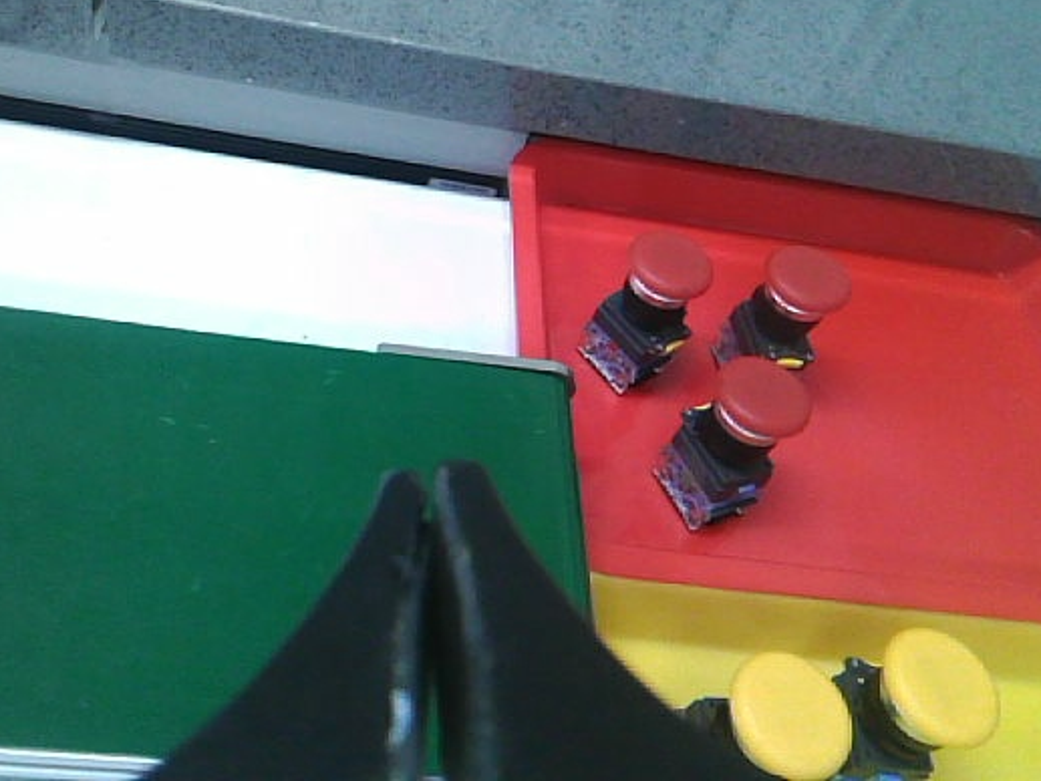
**Question:** Let's figure out how wide the red button near 762,403 is. Tell me briefly.
**Answer:** The red button near 762,403 is approximately 0.035 m in width.

**Question:** Estimate depth: the yellow tray near 685,639. Answer in a sentence.
**Answer:** From the lens, the yellow tray near 685,639 is about 0.392 m away.

**Question:** Which sits closer to the camera, the red button near 762,403 or the red tray near 923,490, in this frame? Answer in a sentence.
**Answer:** Of the red button near 762,403 and the red tray near 923,490, the shallower in depth is the red button.

**Question:** Guess how far the yellow button near 792,731 is from the lens. Answer in a sentence.
**Answer:** The distance from the camera to the yellow button near 792,731 is 0.301 m.

